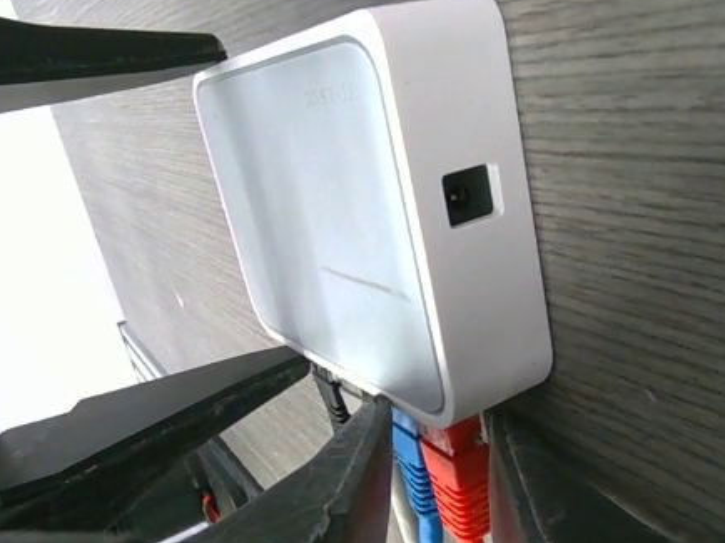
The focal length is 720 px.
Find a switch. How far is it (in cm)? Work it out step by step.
Location: (361, 219)
Opposite edges: (341, 17), (406, 409)
Span in the image = sqrt((406 - 341)**2 + (409 - 17)**2) = 397 px
True span ~ 6.7 cm
Distance = focal length * true span / span in the image = 720 * 6.7 / 397 = 12.2 cm
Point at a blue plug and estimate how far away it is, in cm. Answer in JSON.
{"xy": [411, 453], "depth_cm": 15.8}
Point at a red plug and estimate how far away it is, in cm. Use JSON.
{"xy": [461, 487], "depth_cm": 14.8}
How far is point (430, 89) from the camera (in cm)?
10.5
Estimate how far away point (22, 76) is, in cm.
12.7
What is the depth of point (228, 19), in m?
0.205
